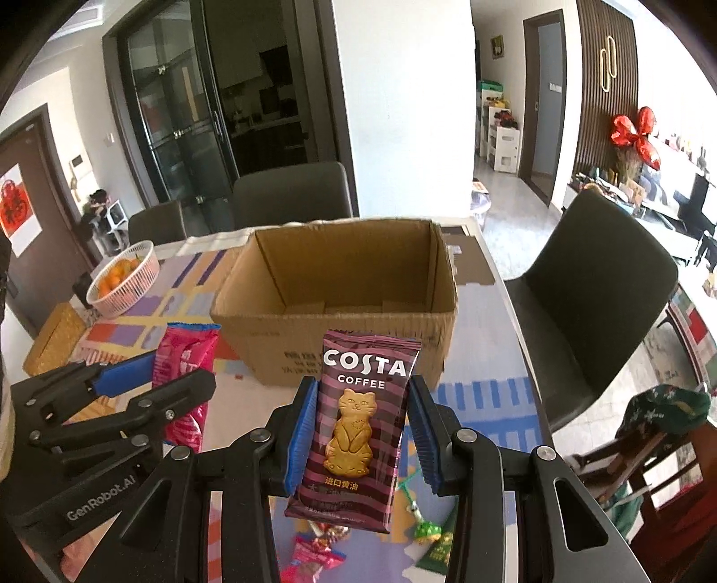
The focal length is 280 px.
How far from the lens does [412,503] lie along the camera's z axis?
0.227 meters

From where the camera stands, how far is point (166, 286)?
0.552 m

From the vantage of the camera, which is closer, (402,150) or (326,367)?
(326,367)

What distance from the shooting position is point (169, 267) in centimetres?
61.5

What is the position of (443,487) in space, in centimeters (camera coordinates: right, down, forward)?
(2.3, 5.0, 6.3)

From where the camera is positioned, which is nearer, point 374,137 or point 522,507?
point 522,507

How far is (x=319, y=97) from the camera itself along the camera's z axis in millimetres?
1103

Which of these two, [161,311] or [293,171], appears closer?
[161,311]

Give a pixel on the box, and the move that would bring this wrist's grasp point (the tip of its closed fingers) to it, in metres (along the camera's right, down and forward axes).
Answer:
(340, 291), offset (-0.033, -0.062, 0.274)

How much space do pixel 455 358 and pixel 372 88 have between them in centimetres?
120.0

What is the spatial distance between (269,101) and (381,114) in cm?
282.7

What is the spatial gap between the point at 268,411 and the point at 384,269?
9.46 inches

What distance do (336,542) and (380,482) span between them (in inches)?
8.02

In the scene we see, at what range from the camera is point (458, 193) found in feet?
4.208

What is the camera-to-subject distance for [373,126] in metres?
1.080

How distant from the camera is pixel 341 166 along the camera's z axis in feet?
2.256

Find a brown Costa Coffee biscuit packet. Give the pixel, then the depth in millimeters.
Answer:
(358,422), 106 millimeters

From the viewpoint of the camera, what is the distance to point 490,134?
2747 millimetres

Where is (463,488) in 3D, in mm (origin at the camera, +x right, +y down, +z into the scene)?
(28, 49, 61)
